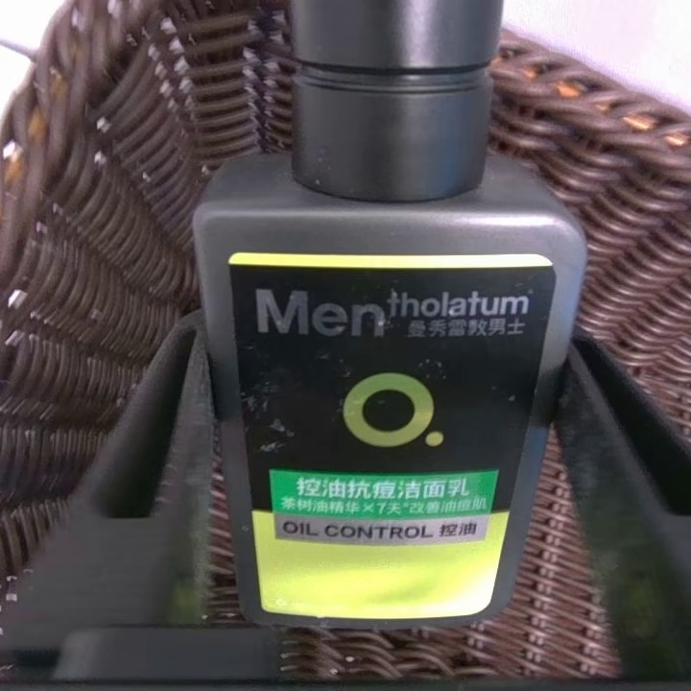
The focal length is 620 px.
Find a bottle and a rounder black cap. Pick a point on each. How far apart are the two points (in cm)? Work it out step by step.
Bottle: pixel (389, 403), depth ≈ 11.6 cm
Rounder black cap: pixel (393, 126), depth ≈ 10.0 cm
Difference across the image ≈ 4.6 cm
Depth difference = 11.6 − 10.0 = 1.6 cm
Distance = √(difference across the image² + depth difference²) = √(4.6² + 1.6²) = 4.9 cm
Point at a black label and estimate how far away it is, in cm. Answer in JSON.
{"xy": [389, 356], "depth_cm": 11.2}
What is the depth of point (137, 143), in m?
0.164
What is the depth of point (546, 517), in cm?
22.9
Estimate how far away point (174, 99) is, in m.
0.167
